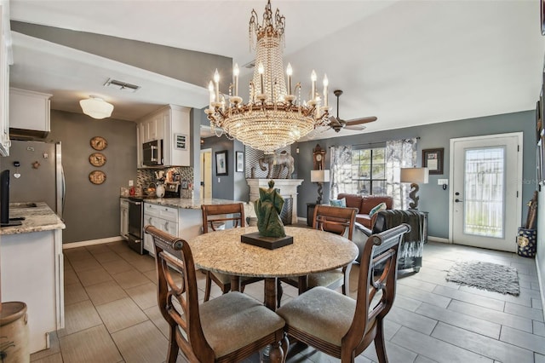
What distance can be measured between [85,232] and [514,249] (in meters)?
7.40

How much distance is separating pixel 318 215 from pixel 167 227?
2203 mm

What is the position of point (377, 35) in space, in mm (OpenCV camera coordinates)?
(1180, -1638, 2830)

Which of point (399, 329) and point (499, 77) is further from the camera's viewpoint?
point (499, 77)

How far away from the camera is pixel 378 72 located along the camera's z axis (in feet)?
11.7

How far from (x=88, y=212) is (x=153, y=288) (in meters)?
2.67

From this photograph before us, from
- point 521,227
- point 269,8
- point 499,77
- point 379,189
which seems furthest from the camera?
point 379,189

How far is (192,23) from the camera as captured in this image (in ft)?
8.07

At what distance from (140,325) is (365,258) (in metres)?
2.01

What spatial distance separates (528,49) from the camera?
2781 millimetres

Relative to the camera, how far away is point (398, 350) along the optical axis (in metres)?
1.82

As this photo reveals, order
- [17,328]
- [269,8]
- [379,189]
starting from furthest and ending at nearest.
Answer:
1. [379,189]
2. [269,8]
3. [17,328]

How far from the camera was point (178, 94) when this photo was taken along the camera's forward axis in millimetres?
3385

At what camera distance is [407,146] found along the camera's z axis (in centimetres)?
542

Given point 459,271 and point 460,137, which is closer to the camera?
point 459,271

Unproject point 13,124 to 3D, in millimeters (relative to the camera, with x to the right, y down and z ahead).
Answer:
(-3256, -711, 3168)

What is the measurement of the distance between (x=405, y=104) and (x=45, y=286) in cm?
526

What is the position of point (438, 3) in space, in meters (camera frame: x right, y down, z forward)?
(1.52, -1.63, 2.31)

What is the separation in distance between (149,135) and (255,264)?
4047 mm

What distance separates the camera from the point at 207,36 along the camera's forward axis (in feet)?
8.93

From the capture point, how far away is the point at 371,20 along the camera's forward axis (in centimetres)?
262

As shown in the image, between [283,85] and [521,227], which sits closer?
[283,85]

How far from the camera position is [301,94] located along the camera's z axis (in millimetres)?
4566
